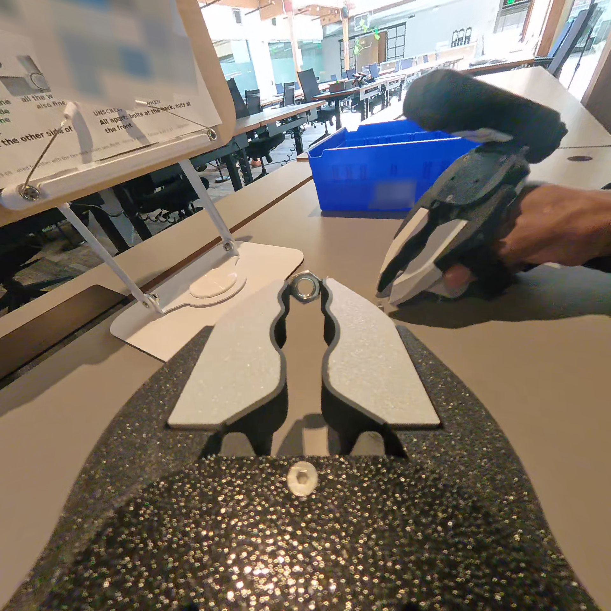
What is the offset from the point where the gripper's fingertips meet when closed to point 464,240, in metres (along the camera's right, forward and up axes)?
(0.122, 0.054, 0.038)

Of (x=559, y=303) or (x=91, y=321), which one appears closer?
(x=559, y=303)

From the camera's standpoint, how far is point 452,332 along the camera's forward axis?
22.9 cm

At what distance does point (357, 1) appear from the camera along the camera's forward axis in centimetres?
481.5

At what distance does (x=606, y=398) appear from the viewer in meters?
0.17

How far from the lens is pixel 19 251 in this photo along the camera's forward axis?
1489mm

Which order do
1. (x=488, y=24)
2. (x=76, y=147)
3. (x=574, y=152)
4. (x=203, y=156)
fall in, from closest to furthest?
1. (x=76, y=147)
2. (x=574, y=152)
3. (x=203, y=156)
4. (x=488, y=24)

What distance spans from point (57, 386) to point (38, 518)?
12.5cm

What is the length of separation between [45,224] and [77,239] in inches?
84.78

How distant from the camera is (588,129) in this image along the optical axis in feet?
1.97

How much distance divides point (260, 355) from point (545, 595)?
2.79 inches

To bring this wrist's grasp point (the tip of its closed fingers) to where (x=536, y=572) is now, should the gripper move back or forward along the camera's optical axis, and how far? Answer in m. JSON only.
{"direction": "back", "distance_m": 0.103}

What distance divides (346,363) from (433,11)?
727.5cm

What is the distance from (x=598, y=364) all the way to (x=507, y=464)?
0.21 meters

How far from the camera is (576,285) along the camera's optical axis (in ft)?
0.81

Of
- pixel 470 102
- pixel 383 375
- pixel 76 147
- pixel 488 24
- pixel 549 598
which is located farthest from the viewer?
pixel 488 24

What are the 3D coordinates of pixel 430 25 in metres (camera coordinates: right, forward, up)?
(2.268, 4.655, 5.082)

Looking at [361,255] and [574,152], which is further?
[574,152]

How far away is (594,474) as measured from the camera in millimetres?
142

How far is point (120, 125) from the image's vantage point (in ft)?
0.81

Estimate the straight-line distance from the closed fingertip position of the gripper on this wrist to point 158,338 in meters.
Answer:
0.21

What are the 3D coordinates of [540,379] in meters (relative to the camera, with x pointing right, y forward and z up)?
(0.170, 0.185, -0.054)

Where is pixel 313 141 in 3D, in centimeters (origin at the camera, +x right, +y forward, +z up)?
(14.7, 447.6, 287.0)

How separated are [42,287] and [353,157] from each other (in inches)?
94.99

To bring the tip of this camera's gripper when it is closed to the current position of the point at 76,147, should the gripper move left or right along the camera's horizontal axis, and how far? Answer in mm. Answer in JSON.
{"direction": "left", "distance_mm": 200}

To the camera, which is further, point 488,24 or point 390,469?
point 488,24

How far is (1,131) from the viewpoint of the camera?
0.19m
